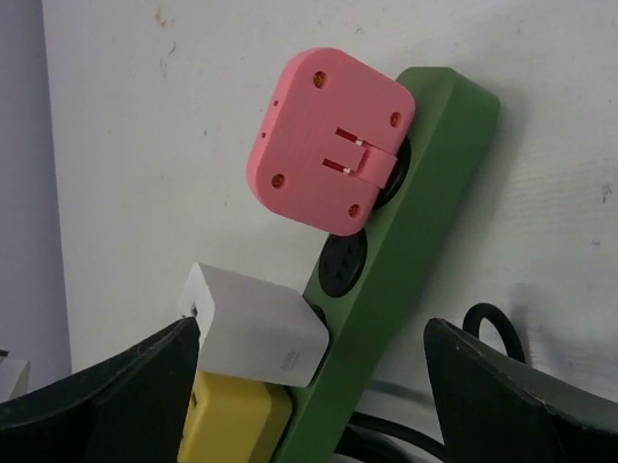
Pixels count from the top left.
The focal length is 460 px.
### To make space for a caption beside the yellow plug at (238, 417), away from the long matte green power strip, should the image be padded on the left or right edge?
1: right 2: left
2

### If a detector's box slid from the white adapter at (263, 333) onto the long matte green power strip by mistake, did it slide left or right?
1: left 2: right
2

### For someone opposite the camera, to bring the pink plug at (337, 117) closer to the yellow plug at (238, 417), should I say move it to your right or left?
1: right 2: left
1

### Which of the yellow plug at (238, 417) or the white adapter has the larger y coordinate if y increases downward in the image?
1: the white adapter 2: the yellow plug
2

